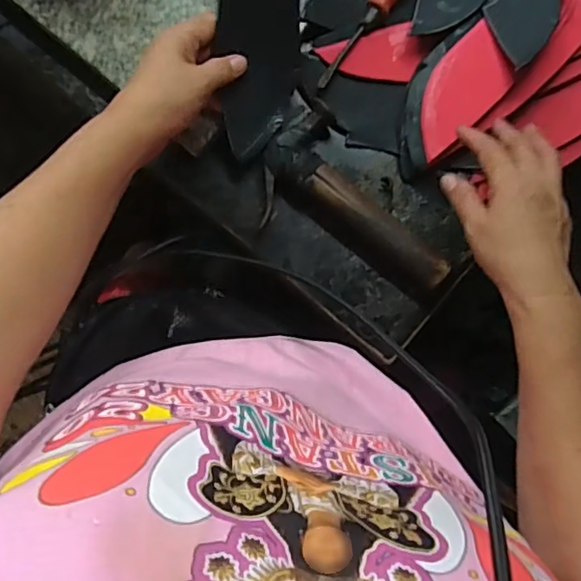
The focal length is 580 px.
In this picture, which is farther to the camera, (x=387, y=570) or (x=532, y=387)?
(x=532, y=387)

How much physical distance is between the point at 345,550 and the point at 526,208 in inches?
10.68

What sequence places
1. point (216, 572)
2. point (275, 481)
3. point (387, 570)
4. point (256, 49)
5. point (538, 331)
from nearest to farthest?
point (216, 572), point (387, 570), point (275, 481), point (538, 331), point (256, 49)

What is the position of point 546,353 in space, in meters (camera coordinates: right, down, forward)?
(0.166, 0.041, 0.371)

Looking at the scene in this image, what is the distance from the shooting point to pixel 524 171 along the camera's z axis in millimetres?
416

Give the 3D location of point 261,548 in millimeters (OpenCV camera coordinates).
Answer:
(-11, 98, 221)

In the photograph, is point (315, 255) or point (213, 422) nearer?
point (213, 422)

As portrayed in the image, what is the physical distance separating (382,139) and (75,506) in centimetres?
39.6

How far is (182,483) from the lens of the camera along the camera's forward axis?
234mm

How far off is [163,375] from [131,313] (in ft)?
0.429

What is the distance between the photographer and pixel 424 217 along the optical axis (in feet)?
1.651

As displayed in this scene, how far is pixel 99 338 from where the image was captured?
1.508 ft

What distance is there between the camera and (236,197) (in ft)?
1.631

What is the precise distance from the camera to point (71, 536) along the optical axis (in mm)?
193

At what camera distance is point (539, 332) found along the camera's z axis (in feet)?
1.230

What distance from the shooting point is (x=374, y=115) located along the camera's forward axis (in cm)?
50.3

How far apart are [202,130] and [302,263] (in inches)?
5.46

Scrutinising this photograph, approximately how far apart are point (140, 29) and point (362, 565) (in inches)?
17.31

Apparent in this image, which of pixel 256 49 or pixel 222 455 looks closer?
pixel 222 455

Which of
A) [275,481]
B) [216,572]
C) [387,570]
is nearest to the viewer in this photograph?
[216,572]

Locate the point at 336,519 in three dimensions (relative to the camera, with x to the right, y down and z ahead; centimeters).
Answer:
(1.9, 9.7, 24.4)

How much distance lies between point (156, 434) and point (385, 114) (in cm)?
35.6

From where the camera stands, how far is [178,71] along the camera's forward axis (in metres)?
0.411
